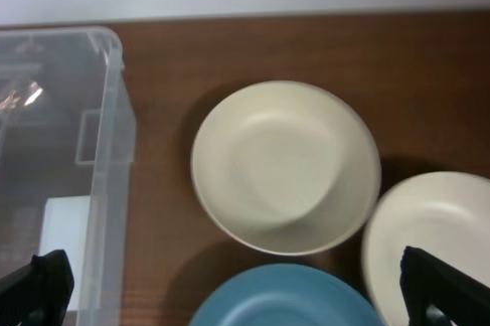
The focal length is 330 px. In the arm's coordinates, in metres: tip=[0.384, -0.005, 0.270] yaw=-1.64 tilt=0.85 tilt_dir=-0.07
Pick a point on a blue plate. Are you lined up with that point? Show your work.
Blue plate: pixel (284, 297)
Where the gripper would land, going straight down: (229, 288)
Offset right in the image ≈ 0.057 m
Offset up in the image ≈ -0.008 m
Image right, in the arm's axes = (cos(yaw), sin(yaw)) = (cos(-1.64), sin(-1.64)) = (-0.069, -0.998)
Image up, in the arm's axes = (-sin(yaw), cos(yaw)) = (0.998, -0.069)
Move = offset right × image right + offset up × image up = 0.057 × (-0.069, -0.998) + (-0.008) × (0.998, -0.069) = (-0.012, -0.056) m
New position = tip + move = (0.384, -0.005) + (-0.012, -0.056) = (0.372, -0.061) m
Distance to move = √((-0.012)² + (-0.056)²) = 0.057 m
Lined up (within 0.02 m)? 0.057 ≥ 0.02, so no
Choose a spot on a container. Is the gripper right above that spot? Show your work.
Container: pixel (22, 119)
Where the gripper would land, going straight down: (229, 288)
Offset right in the image ≈ -0.277 m
Offset up in the image ≈ 0.204 m
Image right, in the arm's axes = (cos(yaw), sin(yaw)) = (cos(-1.64), sin(-1.64)) = (-0.069, -0.998)
Image up, in the arm's axes = (-sin(yaw), cos(yaw)) = (0.998, -0.069)
Move = offset right × image right + offset up × image up = -0.277 × (-0.069, -0.998) + 0.204 × (0.998, -0.069) = (0.223, 0.262) m
New position = tip + move = (0.384, -0.005) + (0.223, 0.262) = (0.607, 0.257) m
Distance to move = √(0.223² + 0.262²) = 0.344 m
Lined up (within 0.02 m)? 0.344 ≥ 0.02, so no
